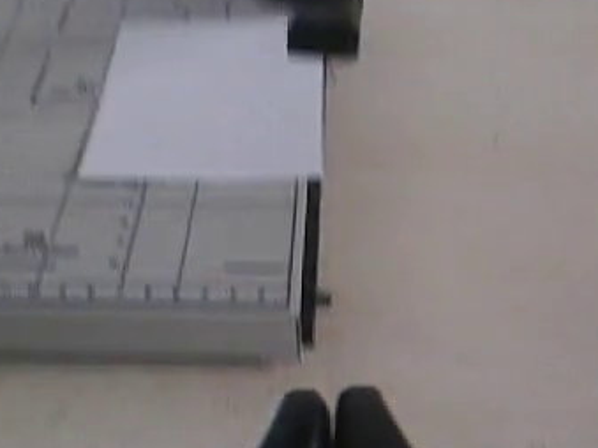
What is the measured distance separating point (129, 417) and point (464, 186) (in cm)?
17.7

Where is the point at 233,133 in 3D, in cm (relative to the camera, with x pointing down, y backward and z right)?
(-3.8, -36.6, -2.7)

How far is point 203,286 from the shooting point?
1.026 feet

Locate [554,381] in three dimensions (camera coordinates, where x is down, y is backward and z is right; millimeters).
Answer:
(59, -322, 96)

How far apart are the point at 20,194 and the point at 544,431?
0.713 ft

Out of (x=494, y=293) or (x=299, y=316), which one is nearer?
(x=299, y=316)

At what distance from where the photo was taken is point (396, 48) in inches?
18.07

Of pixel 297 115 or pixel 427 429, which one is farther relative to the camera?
pixel 297 115

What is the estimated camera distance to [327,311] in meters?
0.35

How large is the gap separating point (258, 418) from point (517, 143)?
184 mm

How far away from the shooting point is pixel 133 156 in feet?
1.18

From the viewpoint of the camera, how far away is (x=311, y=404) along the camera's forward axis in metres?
0.11

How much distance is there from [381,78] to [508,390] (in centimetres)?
18.7

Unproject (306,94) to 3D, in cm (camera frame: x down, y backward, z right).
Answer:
(-5.7, -38.1, 0.3)

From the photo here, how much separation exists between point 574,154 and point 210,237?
7.12 inches

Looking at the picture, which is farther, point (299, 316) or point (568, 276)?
point (568, 276)

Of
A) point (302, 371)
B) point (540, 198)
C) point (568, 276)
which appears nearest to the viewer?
point (302, 371)

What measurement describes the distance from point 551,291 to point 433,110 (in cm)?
11.9

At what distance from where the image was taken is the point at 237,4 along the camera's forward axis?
1.401 ft

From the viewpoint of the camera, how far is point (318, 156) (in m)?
0.36

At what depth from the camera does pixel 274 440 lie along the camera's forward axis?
0.329ft

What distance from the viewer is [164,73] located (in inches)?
15.52

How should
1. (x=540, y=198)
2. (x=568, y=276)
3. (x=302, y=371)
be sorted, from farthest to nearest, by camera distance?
(x=540, y=198)
(x=568, y=276)
(x=302, y=371)
